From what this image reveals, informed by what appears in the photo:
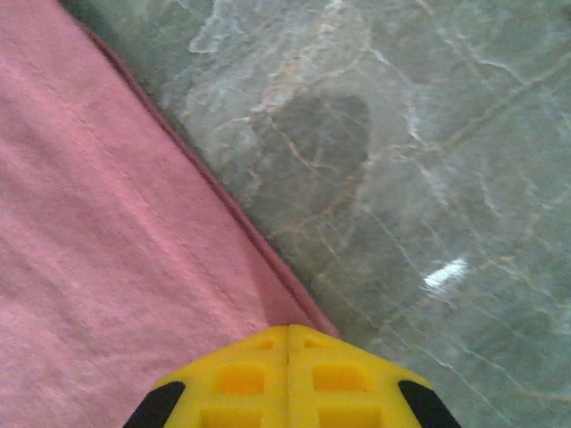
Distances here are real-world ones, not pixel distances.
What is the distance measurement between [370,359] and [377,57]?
69 millimetres

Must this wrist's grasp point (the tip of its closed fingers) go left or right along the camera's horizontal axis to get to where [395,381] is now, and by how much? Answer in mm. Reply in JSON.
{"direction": "right", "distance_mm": 19}

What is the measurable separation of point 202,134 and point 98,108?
0.085ft

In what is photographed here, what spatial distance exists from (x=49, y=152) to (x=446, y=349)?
0.391 feet

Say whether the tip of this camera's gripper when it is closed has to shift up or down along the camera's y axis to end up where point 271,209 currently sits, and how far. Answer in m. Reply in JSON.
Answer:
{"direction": "up", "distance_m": 0.035}

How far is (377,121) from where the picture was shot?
0.087 m

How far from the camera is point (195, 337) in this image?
3.78 inches

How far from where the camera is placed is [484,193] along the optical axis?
0.089 m

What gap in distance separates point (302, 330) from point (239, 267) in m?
0.023

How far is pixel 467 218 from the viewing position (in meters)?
0.090

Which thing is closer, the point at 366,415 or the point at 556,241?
the point at 366,415

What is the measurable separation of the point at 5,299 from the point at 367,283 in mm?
102

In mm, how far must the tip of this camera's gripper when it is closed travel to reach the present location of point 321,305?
13

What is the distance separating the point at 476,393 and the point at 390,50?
0.322ft

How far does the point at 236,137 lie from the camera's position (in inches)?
3.51

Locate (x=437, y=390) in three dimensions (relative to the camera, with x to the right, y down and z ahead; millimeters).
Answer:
(43, 52, 101)

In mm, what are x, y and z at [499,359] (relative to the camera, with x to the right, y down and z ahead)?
(60, 42, 98)

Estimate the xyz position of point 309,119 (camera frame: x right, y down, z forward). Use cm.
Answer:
(0.5, -2.3, 8.7)

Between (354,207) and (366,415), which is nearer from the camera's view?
(366,415)

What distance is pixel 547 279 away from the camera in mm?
93

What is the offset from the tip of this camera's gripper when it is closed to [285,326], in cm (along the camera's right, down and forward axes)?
(-0.1, -0.6, -0.5)

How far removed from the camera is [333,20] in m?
0.082

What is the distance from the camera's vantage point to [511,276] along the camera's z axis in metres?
0.093

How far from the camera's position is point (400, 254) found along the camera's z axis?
93 mm
